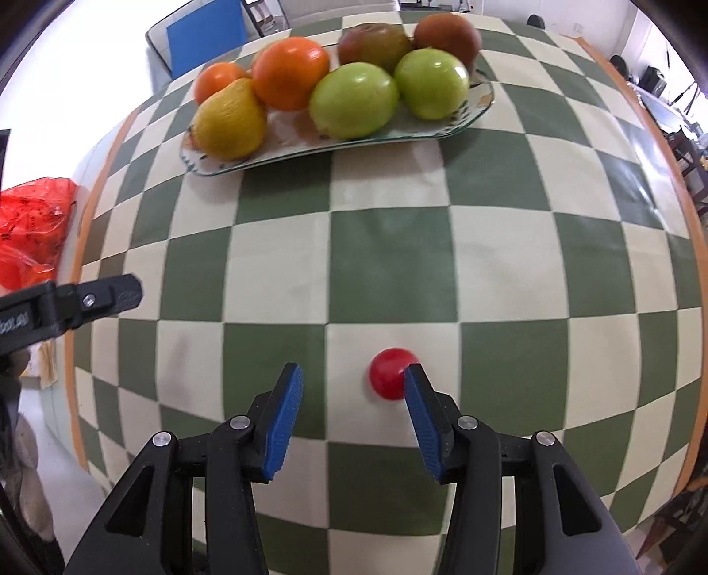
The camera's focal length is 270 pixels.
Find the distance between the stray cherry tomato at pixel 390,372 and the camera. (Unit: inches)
5.5in
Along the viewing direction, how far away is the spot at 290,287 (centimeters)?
17.5cm
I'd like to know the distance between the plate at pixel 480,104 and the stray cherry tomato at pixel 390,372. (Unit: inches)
7.6in
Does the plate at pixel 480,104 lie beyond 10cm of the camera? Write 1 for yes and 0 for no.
1
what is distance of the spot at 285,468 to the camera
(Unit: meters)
0.157m
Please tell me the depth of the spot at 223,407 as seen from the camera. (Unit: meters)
0.172m
